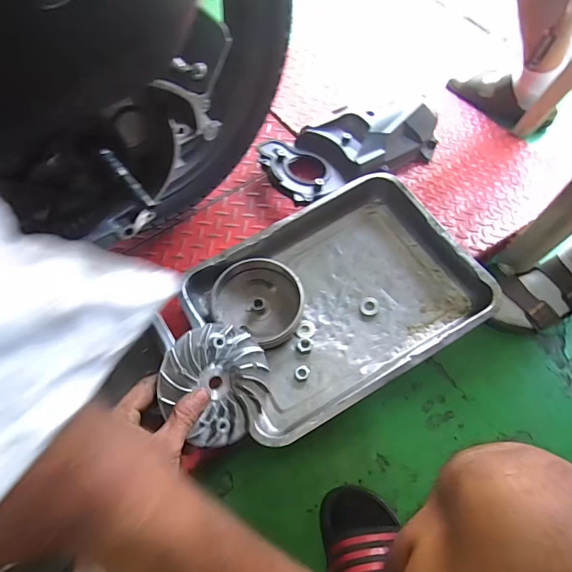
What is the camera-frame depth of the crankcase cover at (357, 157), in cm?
75.6
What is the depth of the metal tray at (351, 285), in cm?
59.3
